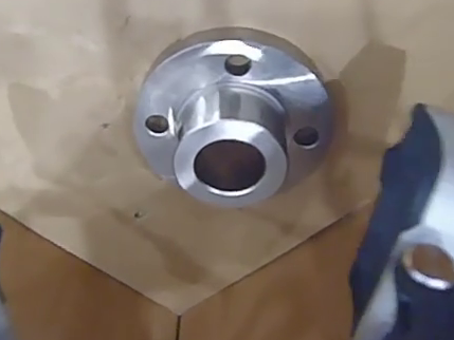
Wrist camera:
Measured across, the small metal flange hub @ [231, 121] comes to 56 mm.
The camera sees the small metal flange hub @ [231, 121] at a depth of 123 mm.
